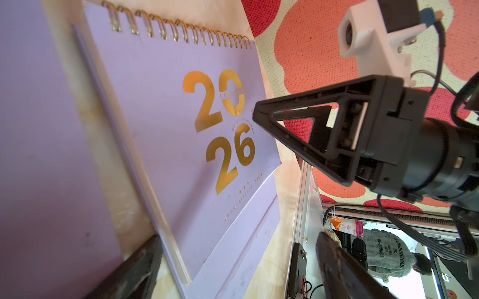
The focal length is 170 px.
What's the sideways correction so the jaws line up with the lilac cover @ column 60, row 252 in cm? Reply in plain English. My estimate is 6.9 centimetres left.
What's the range from the camera to the lilac cover @ column 60, row 252 in cm? Reply in plain English. 6.5 centimetres from the camera.
